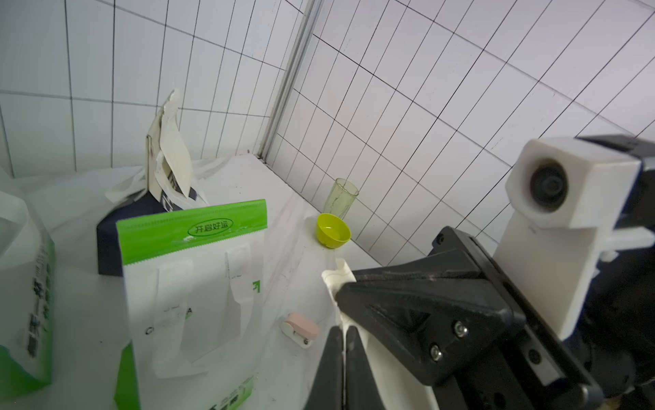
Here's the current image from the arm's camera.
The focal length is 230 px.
In reality, the pink stapler is 61 mm wide.
Seen from the camera, the pink stapler lies at a depth of 427 mm.
